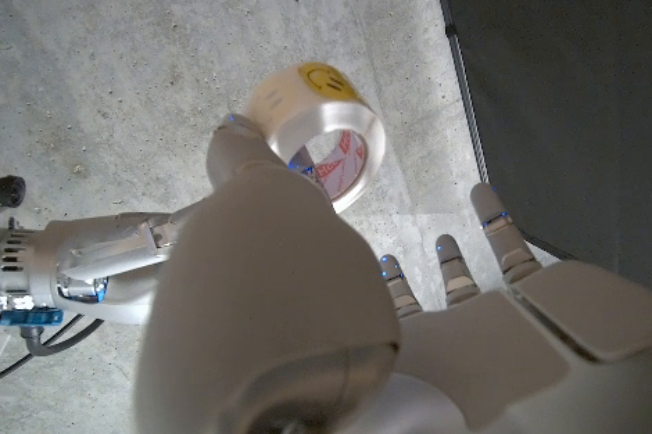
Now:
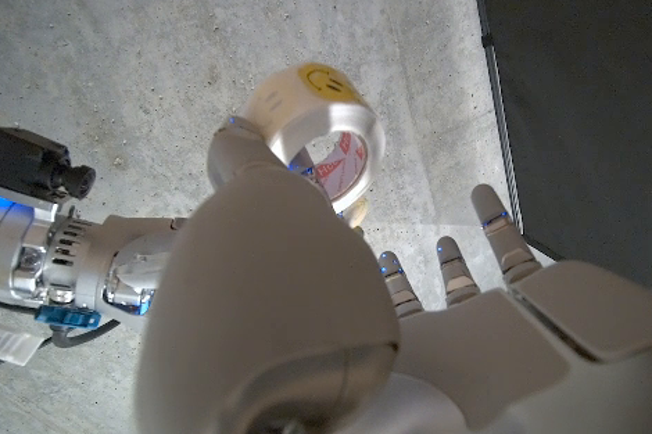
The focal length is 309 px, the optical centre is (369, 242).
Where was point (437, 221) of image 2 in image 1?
[413, 211]
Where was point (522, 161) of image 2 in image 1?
[490, 147]
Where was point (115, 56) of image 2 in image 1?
[67, 58]
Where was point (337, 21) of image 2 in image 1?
[300, 15]
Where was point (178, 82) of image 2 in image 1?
[137, 83]
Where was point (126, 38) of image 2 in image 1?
[78, 39]
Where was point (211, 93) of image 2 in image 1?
[174, 93]
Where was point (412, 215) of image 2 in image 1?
[388, 207]
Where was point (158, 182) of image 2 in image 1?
[124, 188]
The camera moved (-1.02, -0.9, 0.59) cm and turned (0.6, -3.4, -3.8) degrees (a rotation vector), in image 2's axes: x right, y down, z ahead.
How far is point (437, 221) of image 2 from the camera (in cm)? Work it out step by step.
Match in image 1: (413, 211)
Lens distortion: small
Corrected for the turn = (413, 211) rotated by (-0.6, 3.4, 3.8) degrees = (434, 218)
Shift in x = 434 - 437 = -3 px, too small to triangulate
Depth by eye: about 99.9 cm
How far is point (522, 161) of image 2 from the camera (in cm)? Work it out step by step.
Match in image 1: (490, 147)
Lens distortion: small, but non-square pixels can throw off triangulation
Depth by eye: about 83.2 cm
